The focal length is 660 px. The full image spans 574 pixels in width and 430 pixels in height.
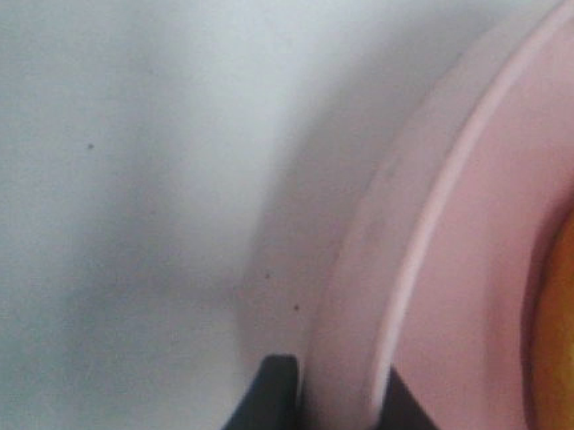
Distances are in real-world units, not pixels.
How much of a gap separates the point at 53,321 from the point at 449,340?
0.075 metres

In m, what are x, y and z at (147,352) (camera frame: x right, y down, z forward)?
(-0.028, 0.028, 0.135)

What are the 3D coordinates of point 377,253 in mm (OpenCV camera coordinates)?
(13, 5, 92)

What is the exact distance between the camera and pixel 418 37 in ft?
0.574

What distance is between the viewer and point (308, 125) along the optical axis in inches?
6.10

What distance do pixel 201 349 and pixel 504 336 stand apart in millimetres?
65

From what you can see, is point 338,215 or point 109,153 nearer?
point 109,153

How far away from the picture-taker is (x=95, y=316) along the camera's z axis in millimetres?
128

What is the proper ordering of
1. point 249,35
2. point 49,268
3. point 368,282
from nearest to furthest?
point 368,282, point 49,268, point 249,35

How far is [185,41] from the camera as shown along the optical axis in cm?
13.5

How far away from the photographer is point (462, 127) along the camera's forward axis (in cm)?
9.1

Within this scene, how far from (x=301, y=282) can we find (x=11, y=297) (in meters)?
0.063

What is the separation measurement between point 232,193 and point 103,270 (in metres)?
0.032

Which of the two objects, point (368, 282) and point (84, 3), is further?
point (84, 3)

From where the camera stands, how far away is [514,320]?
144 millimetres

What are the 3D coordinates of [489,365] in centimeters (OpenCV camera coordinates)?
(4.3, 3.2, 14.0)

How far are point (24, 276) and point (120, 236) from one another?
0.019m

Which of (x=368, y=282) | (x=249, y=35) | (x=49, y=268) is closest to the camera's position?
(x=368, y=282)

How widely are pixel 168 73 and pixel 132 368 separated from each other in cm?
5.9

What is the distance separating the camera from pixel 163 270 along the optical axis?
5.35 inches

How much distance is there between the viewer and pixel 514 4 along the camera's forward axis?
0.198 metres

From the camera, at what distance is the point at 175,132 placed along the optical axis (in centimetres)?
13.5

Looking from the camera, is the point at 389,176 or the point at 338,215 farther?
the point at 338,215
